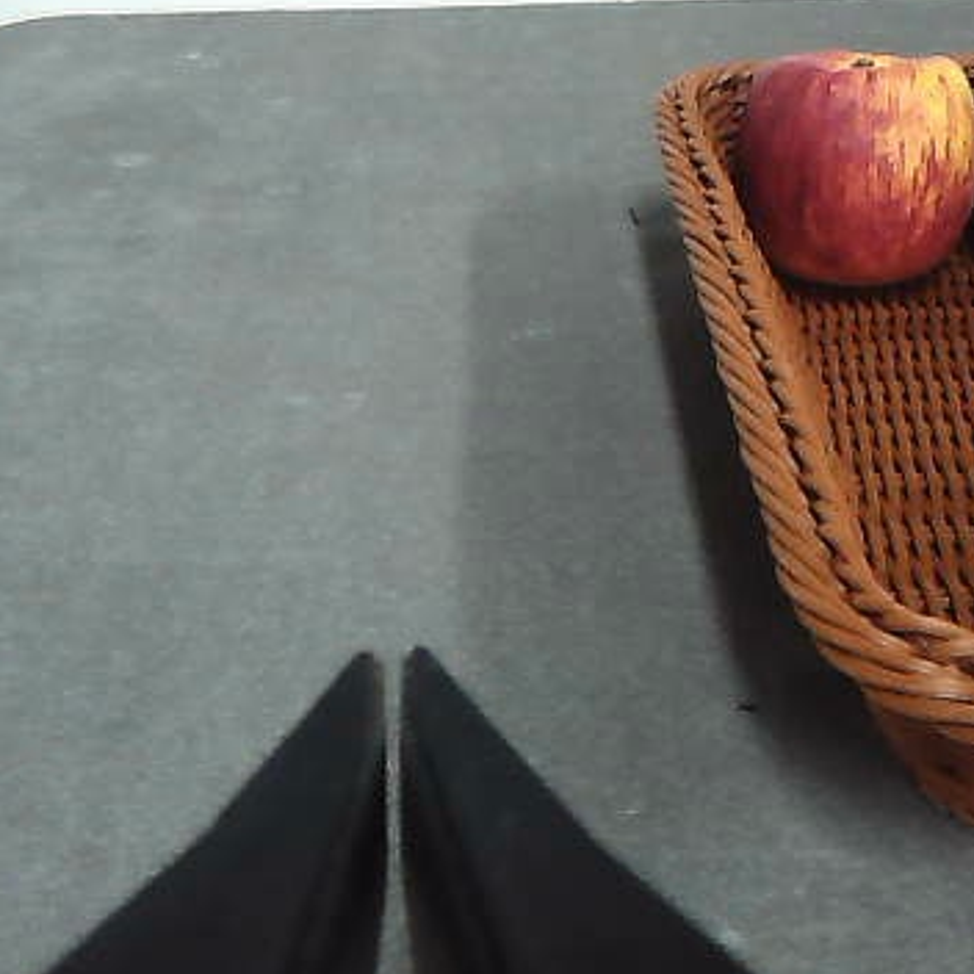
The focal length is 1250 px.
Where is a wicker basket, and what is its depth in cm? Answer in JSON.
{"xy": [931, 441], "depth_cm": 32.8}
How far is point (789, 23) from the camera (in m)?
0.662
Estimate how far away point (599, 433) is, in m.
0.355
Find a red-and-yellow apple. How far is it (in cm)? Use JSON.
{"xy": [856, 136], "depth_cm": 35.8}
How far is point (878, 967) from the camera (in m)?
0.219
